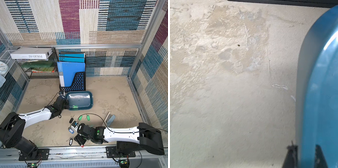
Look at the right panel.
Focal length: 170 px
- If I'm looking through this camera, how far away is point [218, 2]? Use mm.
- 226 millimeters
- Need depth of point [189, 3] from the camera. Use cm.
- 23.1 centimeters
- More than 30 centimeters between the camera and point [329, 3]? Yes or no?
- No
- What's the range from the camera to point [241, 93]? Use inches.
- 7.6 inches
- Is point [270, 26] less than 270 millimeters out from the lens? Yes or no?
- Yes
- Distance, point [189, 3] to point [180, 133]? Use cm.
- 13.7 centimeters
